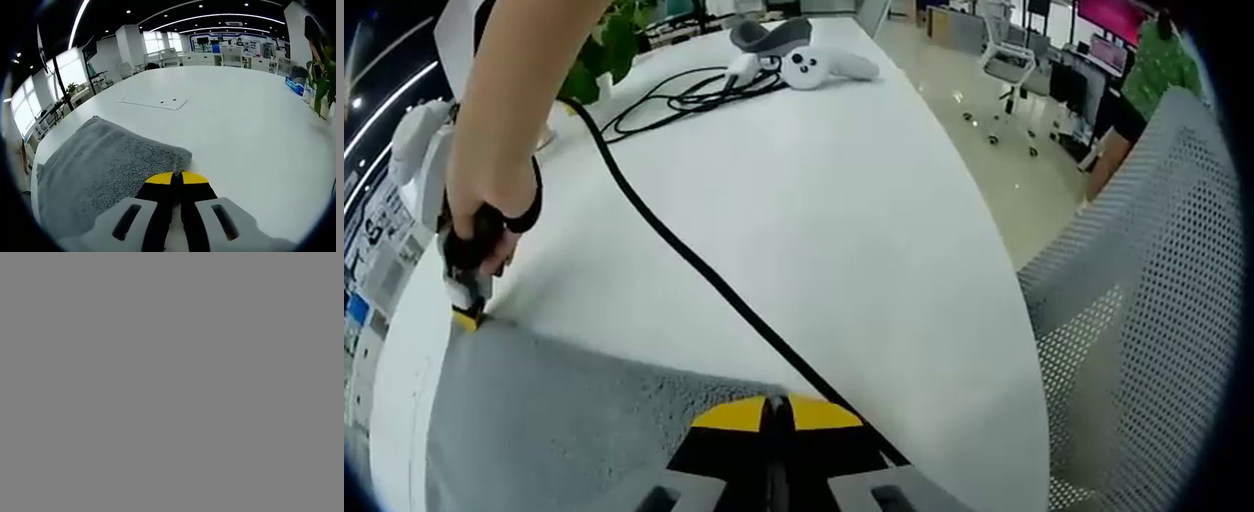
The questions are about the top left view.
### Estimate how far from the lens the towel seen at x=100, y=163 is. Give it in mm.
Approximately 138 mm.

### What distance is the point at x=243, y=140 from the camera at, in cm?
Approximately 14.8 cm.

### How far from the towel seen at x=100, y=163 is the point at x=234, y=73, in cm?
Approximately 62.1 cm.

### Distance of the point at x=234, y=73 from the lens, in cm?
Approximately 46.5 cm.

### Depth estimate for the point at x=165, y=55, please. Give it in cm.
Approximately 245.0 cm.

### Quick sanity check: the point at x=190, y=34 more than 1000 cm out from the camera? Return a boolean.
False

